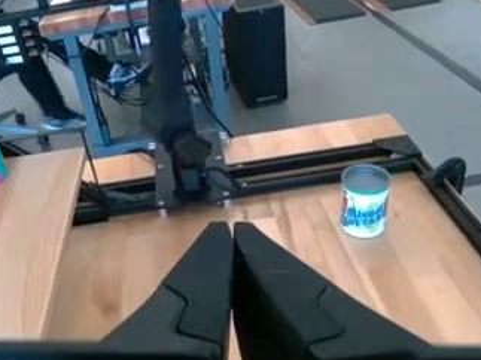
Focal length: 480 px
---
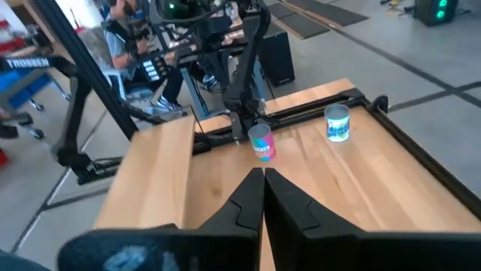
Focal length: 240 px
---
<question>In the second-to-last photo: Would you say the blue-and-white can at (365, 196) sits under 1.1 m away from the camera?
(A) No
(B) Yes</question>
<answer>B</answer>
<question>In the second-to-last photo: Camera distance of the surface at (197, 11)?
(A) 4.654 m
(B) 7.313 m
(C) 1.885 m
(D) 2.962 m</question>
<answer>C</answer>
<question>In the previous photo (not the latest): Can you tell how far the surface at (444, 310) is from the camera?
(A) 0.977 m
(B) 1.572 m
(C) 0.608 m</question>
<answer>C</answer>
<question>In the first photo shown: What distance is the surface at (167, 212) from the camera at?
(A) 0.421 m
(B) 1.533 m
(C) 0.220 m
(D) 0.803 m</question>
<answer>D</answer>
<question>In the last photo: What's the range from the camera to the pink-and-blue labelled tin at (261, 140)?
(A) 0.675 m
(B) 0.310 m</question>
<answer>A</answer>
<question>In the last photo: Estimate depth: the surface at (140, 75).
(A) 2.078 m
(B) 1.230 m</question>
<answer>A</answer>
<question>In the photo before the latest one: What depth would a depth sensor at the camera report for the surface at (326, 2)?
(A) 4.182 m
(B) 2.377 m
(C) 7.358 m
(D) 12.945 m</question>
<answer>A</answer>
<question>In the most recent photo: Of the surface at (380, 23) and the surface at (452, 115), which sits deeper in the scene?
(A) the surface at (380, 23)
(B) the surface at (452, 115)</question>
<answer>A</answer>
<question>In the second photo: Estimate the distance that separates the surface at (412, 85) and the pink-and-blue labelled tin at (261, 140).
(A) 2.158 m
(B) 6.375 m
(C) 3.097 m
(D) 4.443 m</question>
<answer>A</answer>
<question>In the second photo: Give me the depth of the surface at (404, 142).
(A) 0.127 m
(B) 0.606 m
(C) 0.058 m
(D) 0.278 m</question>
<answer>B</answer>
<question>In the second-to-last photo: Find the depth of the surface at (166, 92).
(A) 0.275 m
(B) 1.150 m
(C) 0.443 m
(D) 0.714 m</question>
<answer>D</answer>
